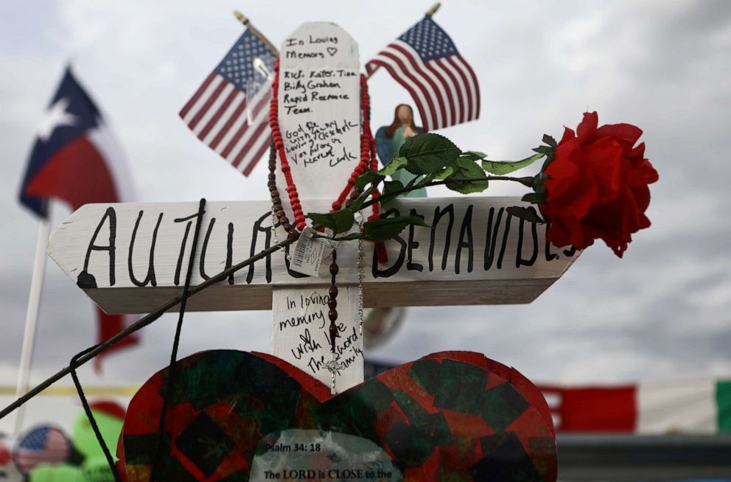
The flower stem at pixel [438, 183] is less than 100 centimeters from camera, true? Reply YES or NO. YES
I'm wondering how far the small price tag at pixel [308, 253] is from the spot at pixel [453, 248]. 13.8 centimeters
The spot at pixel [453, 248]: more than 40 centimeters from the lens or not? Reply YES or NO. YES
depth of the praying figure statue 96.0 centimeters
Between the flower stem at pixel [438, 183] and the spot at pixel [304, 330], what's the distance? 18.6 centimeters
